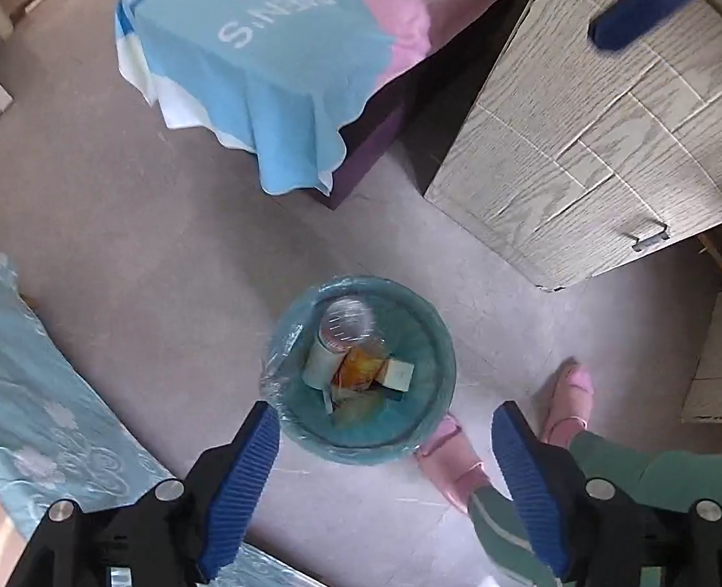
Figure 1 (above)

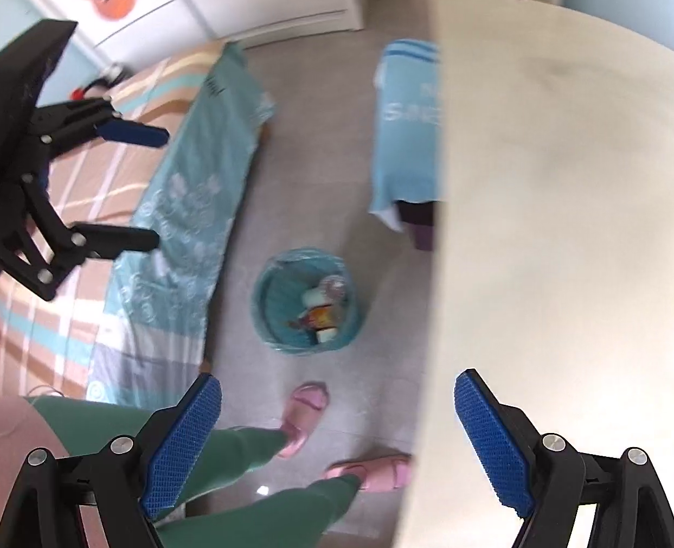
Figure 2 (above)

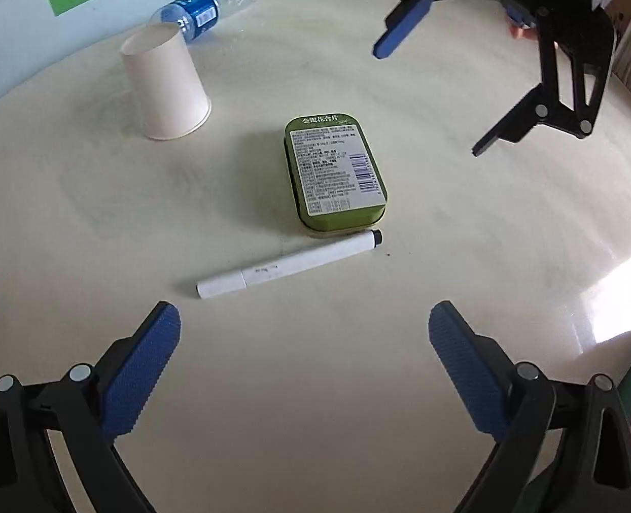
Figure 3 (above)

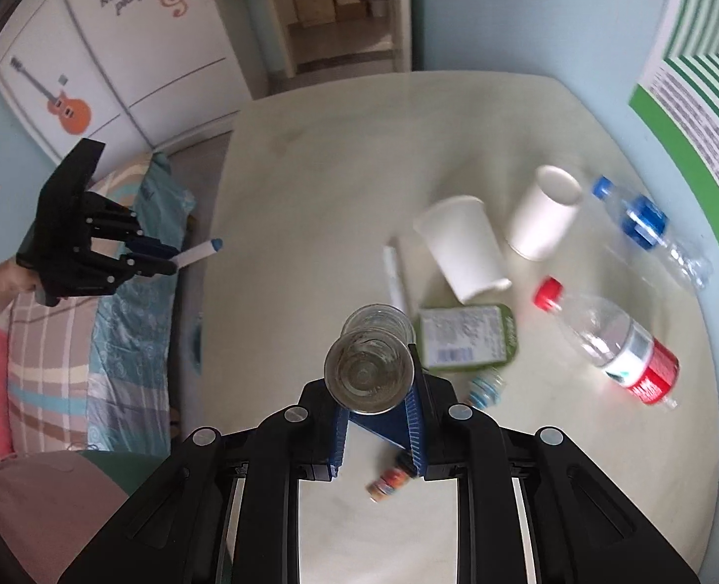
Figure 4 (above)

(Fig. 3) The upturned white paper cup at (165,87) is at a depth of 0.198 m.
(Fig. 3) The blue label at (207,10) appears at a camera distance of 0.273 m.
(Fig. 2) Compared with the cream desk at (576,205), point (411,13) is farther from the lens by 1.130 m.
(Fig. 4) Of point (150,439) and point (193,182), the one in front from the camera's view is point (150,439).
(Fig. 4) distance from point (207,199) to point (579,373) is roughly 1.647 m
